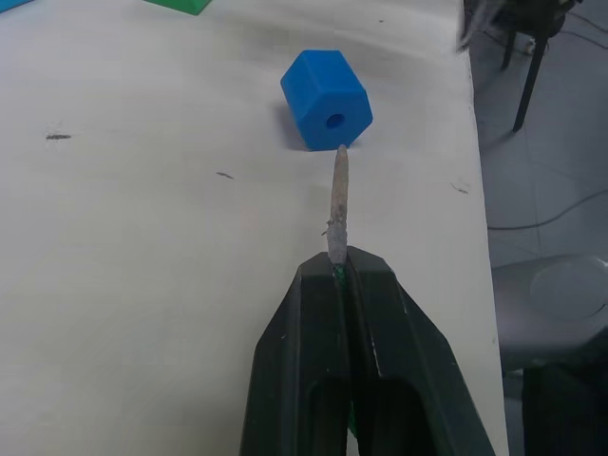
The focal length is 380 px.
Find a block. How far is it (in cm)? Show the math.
Pixel: (328, 102)
Endpoints: (307, 50), (347, 146)
Apparent size = √((347 - 307)² + (146 - 50)²) = 104 px
Real size ≈ 4.1 cm
Depth = focal length × real size / apparent size = 380 × 4.1 / 104 = 15.0 cm
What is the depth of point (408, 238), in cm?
14.0
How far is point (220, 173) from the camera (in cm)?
14.2
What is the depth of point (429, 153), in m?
0.169
